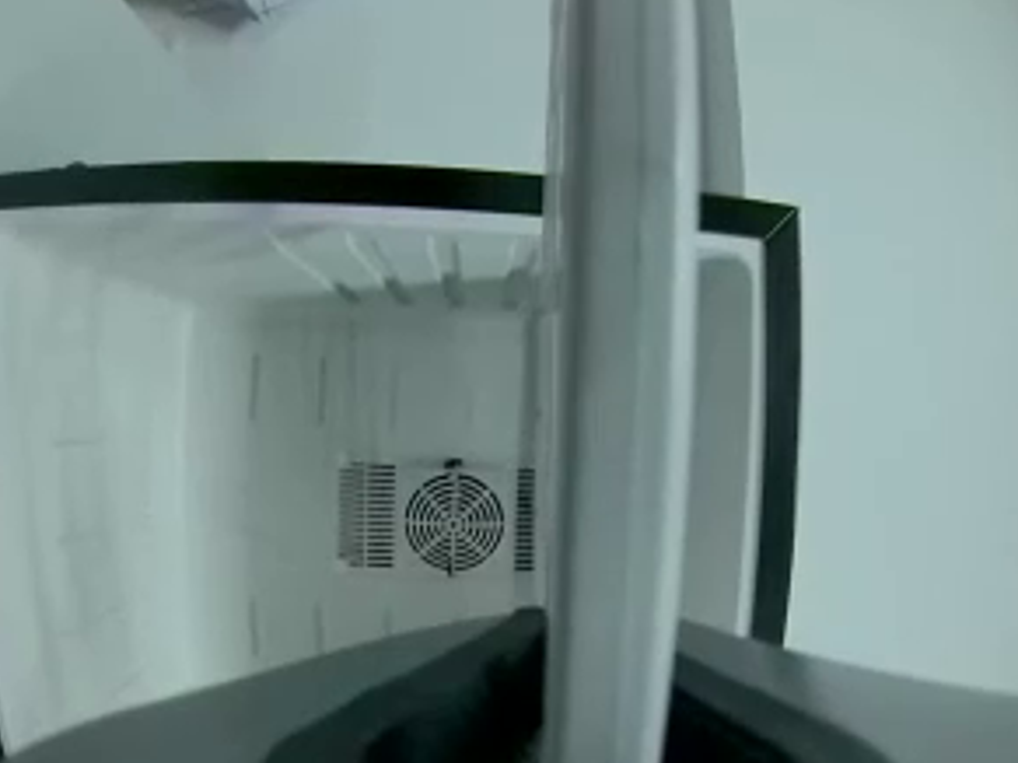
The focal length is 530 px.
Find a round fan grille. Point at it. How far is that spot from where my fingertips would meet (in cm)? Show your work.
Where the fingertips would meet: at (588, 594), depth ≈ 11.0 cm
Round fan grille: at (453, 516), depth ≈ 42.8 cm
Forward = object depth − fingertip depth = 42.8 − 11.0 = 31.8 cm
Right of the fingertips ≈ -9.0 cm
Down from the fingertips ≈ 8.5 cm
Straight-line distance = √(forward² + right² + down²) = √(31.8² + (-9.0)² + 8.5²) = 34.1 cm
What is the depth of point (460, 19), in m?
0.932
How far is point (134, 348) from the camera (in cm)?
35.2
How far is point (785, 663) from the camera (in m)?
0.076
